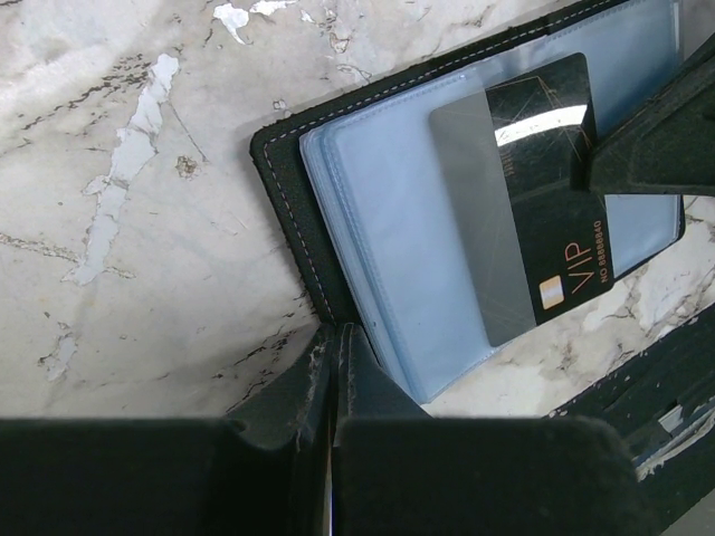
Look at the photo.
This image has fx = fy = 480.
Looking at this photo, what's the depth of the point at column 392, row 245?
It's about 14.0cm away.
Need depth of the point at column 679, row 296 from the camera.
About 22.2cm.
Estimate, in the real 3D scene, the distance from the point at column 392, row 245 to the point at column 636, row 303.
About 13.5cm.
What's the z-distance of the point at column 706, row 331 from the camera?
I'd say 23.8cm.
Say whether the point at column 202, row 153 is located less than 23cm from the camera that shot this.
Yes
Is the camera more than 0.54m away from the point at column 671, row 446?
No
